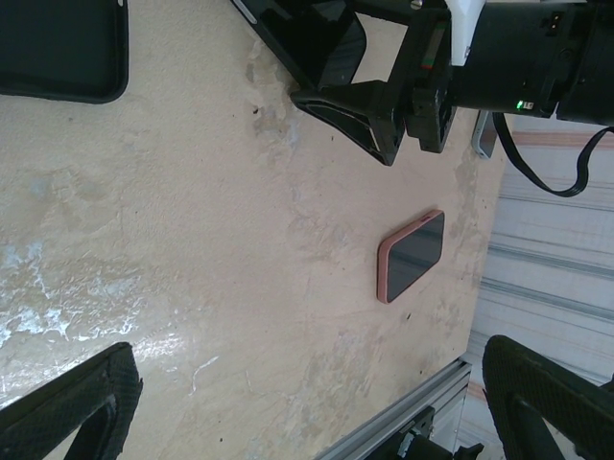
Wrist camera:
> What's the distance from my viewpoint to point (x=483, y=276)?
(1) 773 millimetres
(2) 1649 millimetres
(1)
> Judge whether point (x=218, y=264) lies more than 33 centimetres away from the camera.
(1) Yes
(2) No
(2)
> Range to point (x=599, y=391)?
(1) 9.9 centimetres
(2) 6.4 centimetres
(2)
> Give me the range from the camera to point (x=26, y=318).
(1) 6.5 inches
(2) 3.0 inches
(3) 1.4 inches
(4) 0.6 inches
(1)
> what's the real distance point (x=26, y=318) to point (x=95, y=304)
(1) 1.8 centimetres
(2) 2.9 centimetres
(2)
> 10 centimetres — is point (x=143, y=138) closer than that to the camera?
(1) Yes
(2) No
(2)
